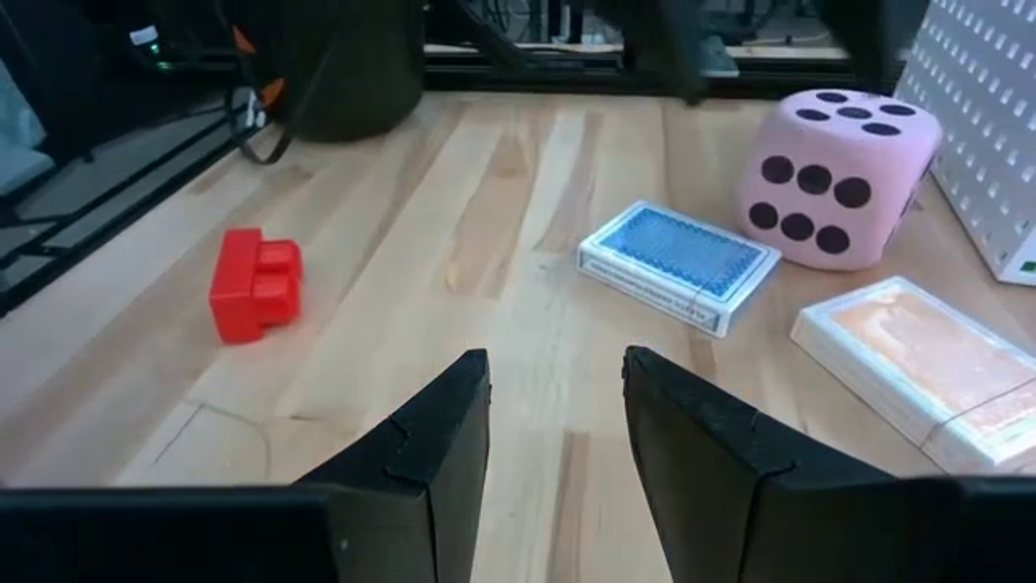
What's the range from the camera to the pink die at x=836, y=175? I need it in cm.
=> 26.5 centimetres.
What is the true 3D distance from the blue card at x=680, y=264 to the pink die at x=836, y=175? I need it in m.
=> 0.088 metres.
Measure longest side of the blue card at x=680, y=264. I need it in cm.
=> 9.1 centimetres.
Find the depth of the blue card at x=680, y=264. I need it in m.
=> 0.279 metres.
